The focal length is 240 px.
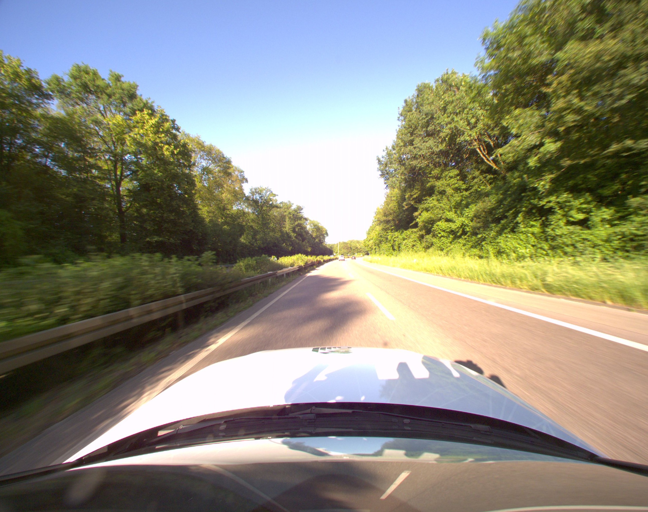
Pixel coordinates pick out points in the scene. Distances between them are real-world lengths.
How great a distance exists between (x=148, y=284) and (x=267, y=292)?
5.44 metres

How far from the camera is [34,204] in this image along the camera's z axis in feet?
70.3

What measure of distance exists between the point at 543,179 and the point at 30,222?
3592cm

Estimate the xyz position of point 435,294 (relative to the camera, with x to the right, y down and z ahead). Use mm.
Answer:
(4165, 1511, 9414)

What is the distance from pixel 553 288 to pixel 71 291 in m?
13.1

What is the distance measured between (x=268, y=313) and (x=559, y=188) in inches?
603

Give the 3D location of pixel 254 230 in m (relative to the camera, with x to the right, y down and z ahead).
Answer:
(-22.16, -7.18, 72.26)

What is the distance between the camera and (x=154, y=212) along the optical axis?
1016 inches

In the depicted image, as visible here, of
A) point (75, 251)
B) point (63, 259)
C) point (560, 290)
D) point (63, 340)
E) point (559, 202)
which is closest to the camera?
point (63, 340)

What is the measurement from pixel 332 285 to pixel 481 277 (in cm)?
824

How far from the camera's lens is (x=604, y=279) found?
7.42 m

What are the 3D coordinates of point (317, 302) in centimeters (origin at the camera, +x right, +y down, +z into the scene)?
(-35, 157, 809)

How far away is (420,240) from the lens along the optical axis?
35419mm

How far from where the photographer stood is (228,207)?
6937 cm

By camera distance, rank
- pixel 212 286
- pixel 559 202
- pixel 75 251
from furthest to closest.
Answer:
pixel 75 251
pixel 559 202
pixel 212 286

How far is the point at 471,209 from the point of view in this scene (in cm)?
2053

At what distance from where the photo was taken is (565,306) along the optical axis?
687 cm

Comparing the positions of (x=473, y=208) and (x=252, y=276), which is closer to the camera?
(x=252, y=276)

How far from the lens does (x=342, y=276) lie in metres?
18.0

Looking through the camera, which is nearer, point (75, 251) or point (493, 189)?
point (493, 189)

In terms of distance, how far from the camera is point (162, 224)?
2648 centimetres

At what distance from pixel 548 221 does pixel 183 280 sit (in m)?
19.4

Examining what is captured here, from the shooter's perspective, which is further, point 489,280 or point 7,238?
point 7,238
